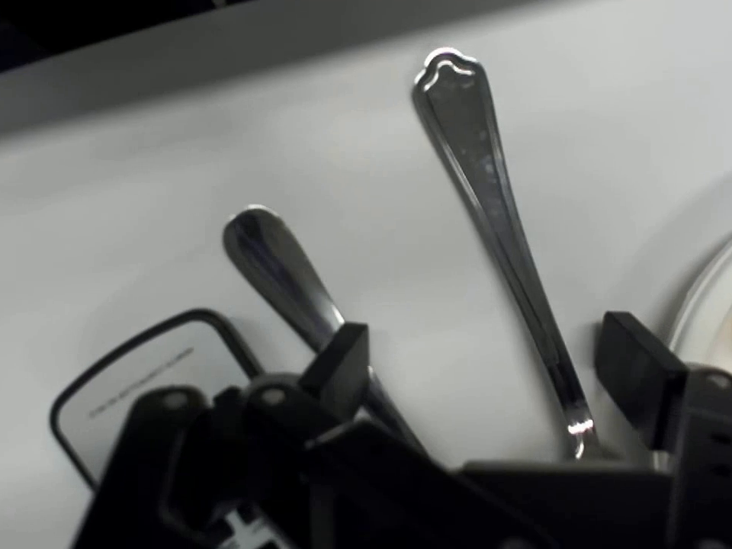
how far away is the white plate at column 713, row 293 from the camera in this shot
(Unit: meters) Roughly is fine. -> 0.16
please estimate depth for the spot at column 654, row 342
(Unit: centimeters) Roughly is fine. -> 14
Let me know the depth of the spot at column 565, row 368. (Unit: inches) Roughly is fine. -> 7
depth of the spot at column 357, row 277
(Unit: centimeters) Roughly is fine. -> 17
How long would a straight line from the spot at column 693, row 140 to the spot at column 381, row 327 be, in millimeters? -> 113
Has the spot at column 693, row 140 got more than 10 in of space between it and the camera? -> no
